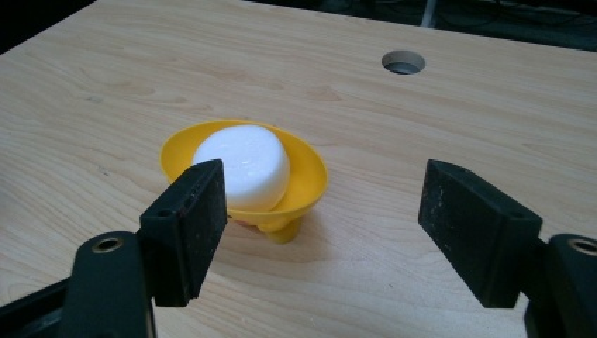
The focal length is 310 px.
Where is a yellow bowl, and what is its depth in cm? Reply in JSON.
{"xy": [276, 221], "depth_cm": 19.5}
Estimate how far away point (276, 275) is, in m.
0.218
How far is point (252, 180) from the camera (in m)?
0.194
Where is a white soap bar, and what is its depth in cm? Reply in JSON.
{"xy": [247, 145], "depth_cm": 21.1}
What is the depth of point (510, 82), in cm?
32.6
